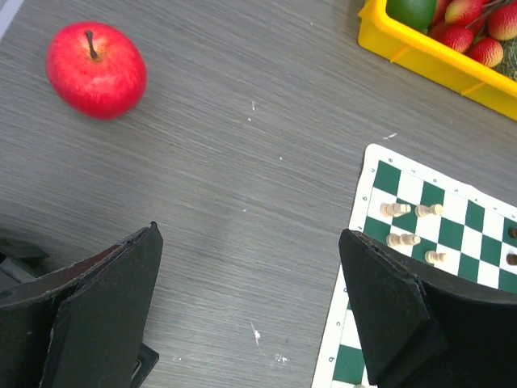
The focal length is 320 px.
If I push the red apple from its right side, will it move toward the centre or away from the centre of the photo?
away from the centre
If this shot were printed on clear film and looked at from the back, would the red apple appear on the left or right of the red fruit near (487, 52)?
right
If someone denied that the red fruit near (487, 52) is nearer the camera than the red apple, would they be wrong or right?
right
